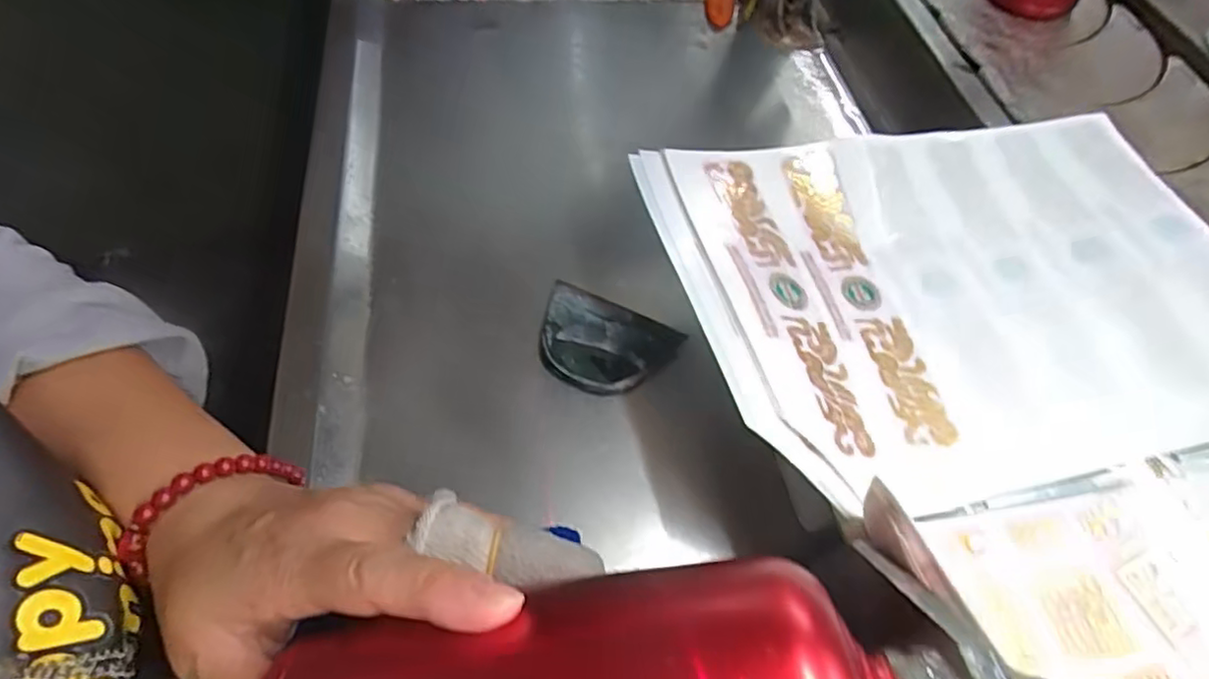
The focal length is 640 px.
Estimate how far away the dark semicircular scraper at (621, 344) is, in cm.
36.4
